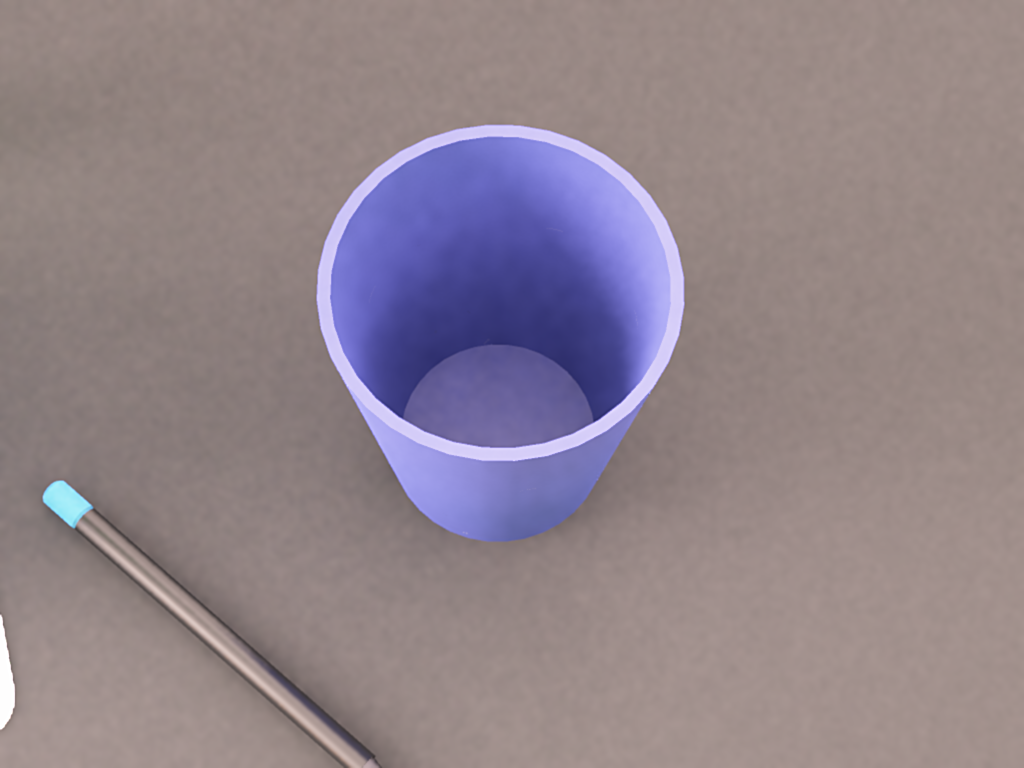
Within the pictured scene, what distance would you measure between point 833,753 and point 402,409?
14.7 centimetres

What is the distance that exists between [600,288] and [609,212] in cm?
3.3

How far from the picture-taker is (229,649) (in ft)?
1.792

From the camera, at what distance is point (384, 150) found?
60.9 cm

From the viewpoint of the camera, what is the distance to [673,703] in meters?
0.550

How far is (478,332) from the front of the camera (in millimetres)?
575

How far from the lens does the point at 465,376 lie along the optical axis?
57.9 cm

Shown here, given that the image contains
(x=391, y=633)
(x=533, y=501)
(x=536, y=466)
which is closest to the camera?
(x=536, y=466)

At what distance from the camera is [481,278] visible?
0.551 metres

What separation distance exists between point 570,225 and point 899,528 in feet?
0.425

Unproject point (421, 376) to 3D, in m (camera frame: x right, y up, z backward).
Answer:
(-0.025, 0.002, -0.577)

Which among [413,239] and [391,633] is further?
[391,633]

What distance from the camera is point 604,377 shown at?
55.6cm

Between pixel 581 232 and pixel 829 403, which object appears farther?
pixel 829 403

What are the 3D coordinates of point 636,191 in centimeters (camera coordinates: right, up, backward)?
(2.9, 4.5, -49.0)

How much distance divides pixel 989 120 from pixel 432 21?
0.167m

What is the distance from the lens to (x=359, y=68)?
618 millimetres
